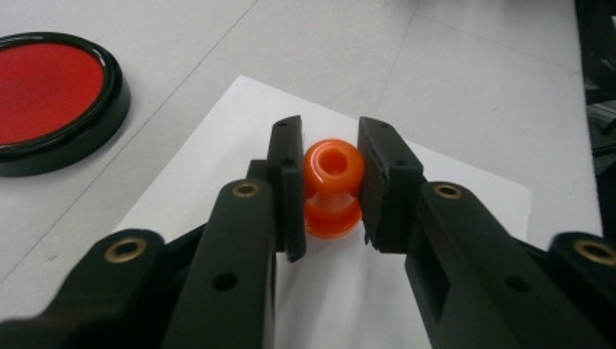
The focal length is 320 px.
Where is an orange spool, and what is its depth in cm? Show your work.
Location: (334, 169)
Edge pixels: (334, 140), (334, 237)
Size in pixels = 237 - 140 = 97 px
Actual size ~ 3.1 cm
Distance = focal length * actual size / size in pixels = 320 * 3.1 / 97 = 10.2 cm
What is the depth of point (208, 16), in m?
0.18
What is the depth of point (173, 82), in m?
0.15
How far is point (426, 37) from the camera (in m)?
0.19
